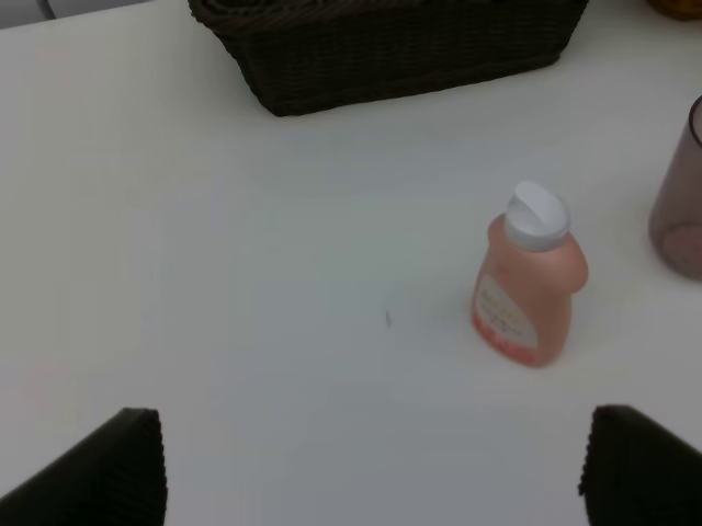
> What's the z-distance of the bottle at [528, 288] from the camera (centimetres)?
Around 31.7 cm.
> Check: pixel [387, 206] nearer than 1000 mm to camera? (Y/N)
Y
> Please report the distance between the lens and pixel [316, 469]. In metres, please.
0.343 m, roughly.
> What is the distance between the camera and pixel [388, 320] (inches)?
Somewhere near 15.4 in.
